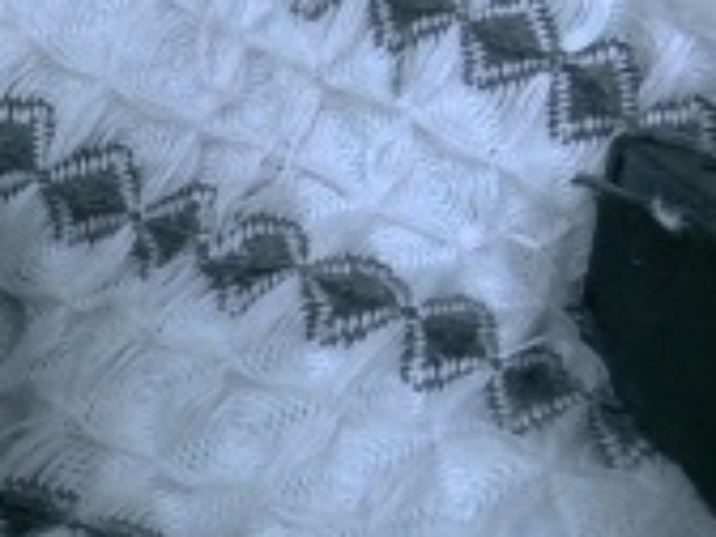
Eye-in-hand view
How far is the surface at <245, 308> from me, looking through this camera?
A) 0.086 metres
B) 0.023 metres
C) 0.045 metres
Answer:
A) 0.086 metres
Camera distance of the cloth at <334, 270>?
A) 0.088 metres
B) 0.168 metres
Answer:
A) 0.088 metres
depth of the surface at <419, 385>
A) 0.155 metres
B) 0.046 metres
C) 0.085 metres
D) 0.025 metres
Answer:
C) 0.085 metres
